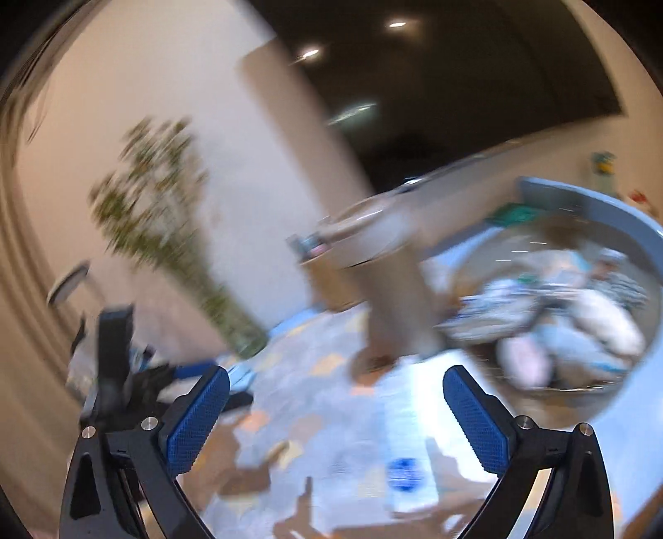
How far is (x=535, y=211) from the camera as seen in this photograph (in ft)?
1.237

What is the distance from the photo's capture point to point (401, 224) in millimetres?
183

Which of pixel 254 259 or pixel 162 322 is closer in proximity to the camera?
pixel 254 259

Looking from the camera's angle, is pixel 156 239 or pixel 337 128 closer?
pixel 337 128

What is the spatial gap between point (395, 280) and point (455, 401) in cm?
11.2

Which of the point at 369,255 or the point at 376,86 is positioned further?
the point at 376,86

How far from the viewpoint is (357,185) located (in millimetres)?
465

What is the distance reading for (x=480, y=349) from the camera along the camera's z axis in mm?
196

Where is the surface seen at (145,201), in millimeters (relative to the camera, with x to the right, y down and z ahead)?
(-352, -173, 359)

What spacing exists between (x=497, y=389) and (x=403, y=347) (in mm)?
94

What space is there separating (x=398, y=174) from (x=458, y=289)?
0.201 meters

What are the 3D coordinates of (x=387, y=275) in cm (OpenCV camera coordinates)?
(3.9, -1.4, 18.6)

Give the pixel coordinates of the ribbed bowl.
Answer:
(613, 394)

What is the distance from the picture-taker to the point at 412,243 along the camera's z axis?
0.631 feet

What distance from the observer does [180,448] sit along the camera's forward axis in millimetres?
60

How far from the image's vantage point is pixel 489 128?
313 mm

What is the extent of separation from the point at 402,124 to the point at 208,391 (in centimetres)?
41.1

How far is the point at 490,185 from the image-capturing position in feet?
1.498
